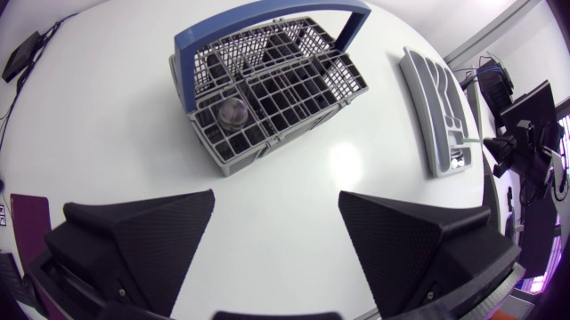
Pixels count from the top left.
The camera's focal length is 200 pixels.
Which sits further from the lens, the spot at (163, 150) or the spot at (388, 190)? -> the spot at (388, 190)
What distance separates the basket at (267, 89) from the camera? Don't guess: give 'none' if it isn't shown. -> 8.9 inches
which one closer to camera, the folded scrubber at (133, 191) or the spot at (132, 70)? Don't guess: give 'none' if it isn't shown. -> none
